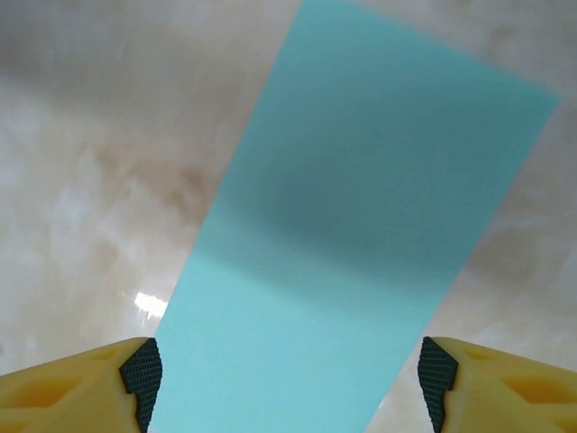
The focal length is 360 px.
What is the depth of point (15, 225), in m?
0.150
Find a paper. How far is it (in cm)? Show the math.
Location: (361, 225)
Edge pixels: (214, 200), (438, 303)
Size in pixels = √((438 − 214)² + (303 − 200)²) = 247 px
Physical size ≈ 9.5 cm
Depth = focal length × physical size / size in pixels = 360 × 9.5 / 247 = 13.8 cm
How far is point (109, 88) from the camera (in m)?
0.138
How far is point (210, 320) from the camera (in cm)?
14.6
